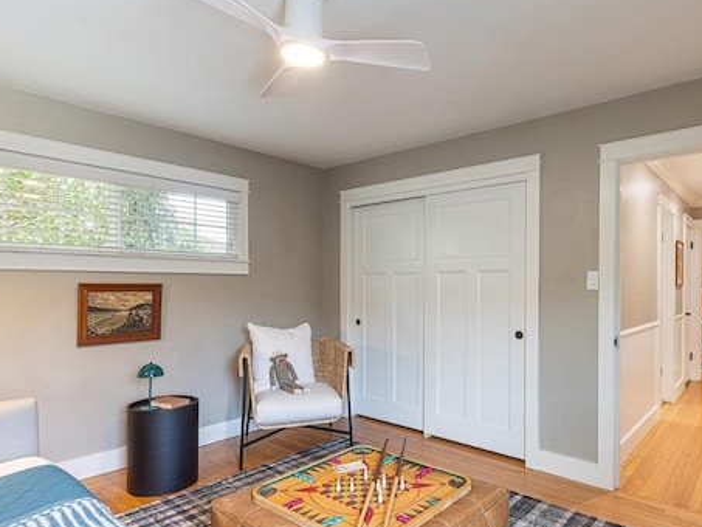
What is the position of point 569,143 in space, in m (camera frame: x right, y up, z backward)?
(1.37, 0.75, -2.75)

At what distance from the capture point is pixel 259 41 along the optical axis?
213 centimetres

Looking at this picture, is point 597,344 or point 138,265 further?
point 138,265

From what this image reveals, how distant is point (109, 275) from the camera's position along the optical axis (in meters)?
3.05

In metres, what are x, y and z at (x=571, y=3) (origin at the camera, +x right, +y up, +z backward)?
(0.85, 1.00, -1.71)

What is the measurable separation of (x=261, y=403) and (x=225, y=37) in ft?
6.78

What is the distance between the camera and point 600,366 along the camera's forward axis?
2535 millimetres

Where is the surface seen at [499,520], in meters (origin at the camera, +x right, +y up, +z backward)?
(0.58, -1.00, -1.66)

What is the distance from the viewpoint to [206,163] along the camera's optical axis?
3549 mm

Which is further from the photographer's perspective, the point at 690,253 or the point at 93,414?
the point at 690,253

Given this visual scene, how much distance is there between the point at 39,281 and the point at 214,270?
105cm

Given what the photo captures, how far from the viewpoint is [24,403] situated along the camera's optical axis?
7.07 feet

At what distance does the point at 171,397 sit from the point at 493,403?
7.20 feet

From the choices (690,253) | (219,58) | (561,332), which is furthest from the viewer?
(690,253)

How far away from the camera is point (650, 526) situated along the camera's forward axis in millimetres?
2041

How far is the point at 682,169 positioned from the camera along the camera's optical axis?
12.9 ft

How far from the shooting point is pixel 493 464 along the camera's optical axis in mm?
2915

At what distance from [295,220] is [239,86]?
1.64 metres

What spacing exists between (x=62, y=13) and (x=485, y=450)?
3372 millimetres

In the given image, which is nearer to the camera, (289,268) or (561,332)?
(561,332)

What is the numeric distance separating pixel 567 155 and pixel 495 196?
55cm

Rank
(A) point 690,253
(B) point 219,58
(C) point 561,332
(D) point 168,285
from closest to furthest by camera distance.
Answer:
(B) point 219,58 < (C) point 561,332 < (D) point 168,285 < (A) point 690,253

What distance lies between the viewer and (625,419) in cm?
292
